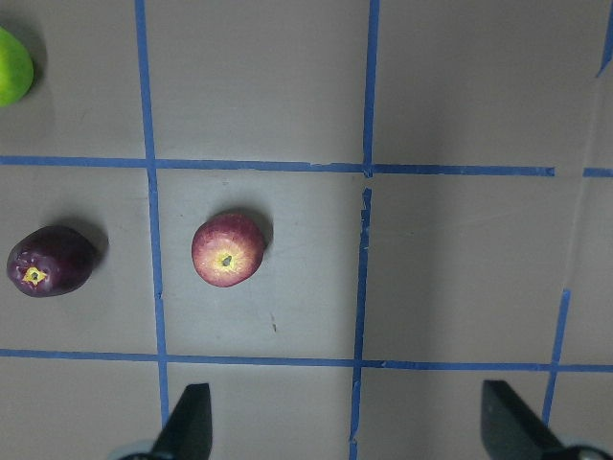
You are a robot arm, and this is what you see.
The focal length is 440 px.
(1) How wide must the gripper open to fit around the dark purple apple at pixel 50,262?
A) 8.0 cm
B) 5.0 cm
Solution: A
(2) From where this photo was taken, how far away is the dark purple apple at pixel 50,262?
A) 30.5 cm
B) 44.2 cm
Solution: B
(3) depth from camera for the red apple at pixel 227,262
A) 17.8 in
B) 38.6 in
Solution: A
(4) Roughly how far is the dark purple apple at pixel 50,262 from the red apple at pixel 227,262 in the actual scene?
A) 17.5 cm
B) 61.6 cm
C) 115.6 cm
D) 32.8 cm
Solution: A
